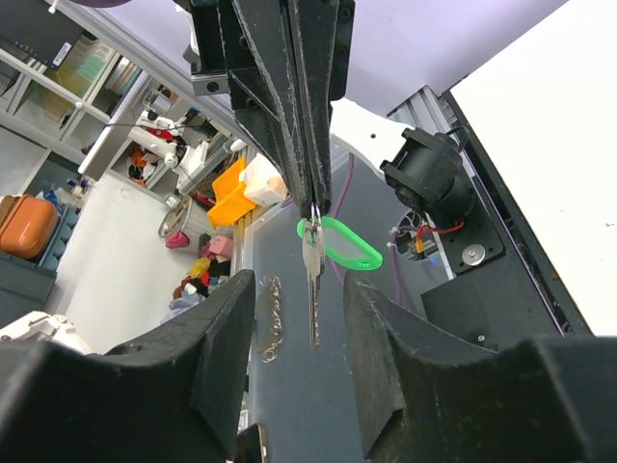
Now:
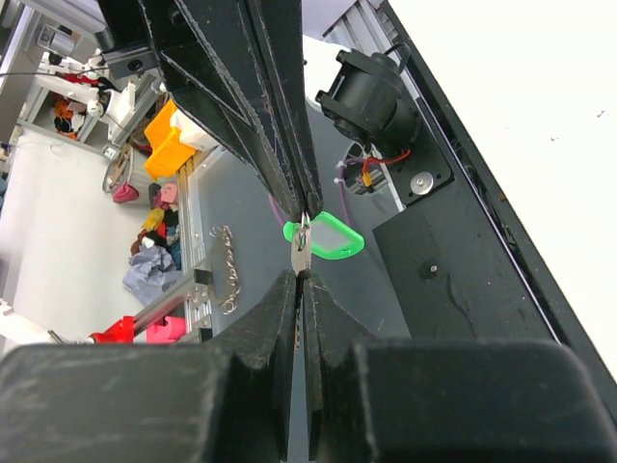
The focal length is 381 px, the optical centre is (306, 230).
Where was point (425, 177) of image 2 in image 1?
[477, 248]
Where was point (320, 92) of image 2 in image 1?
[384, 161]
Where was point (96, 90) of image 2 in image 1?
[175, 144]
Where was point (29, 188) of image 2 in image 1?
[95, 224]
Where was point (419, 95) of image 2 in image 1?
[475, 175]
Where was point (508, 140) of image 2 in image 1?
[562, 222]
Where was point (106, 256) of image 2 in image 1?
[150, 296]
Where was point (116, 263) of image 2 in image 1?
[157, 305]
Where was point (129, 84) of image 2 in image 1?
[203, 142]
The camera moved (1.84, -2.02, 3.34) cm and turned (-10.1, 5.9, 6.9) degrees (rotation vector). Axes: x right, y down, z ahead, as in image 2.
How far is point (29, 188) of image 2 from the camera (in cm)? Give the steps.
Match in image 1: (95, 224)
Lens distortion: small
With the camera's turn undone = (95, 224) rotated by (10.1, -5.9, -6.9) degrees = (34, 184)
Parallax in x = 34 - 29 = 5 px, too small to triangulate
Depth by eye ≈ 224.0 cm
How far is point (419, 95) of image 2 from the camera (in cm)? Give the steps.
Match in image 1: (475, 175)
Lens distortion: small
With the camera's turn undone = (475, 175) rotated by (10.1, -5.9, -6.9) degrees = (425, 89)
Parallax in x = 425 - 419 = 6 px, too small to triangulate
Depth by eye ≈ 51.0 cm
